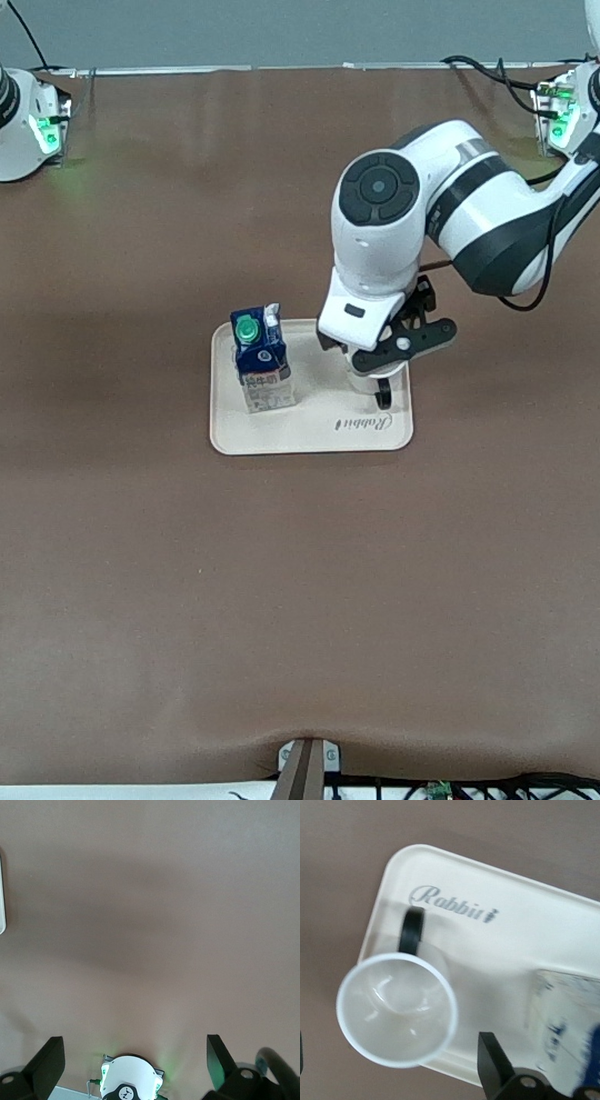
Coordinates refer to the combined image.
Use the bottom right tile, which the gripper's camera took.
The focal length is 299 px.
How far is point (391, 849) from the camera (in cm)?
29.7
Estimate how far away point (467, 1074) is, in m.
0.328
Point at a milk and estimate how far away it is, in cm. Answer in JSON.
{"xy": [590, 1028], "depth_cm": 19.7}
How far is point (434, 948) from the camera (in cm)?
30.5
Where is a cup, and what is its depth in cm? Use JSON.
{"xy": [395, 1009], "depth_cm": 32.3}
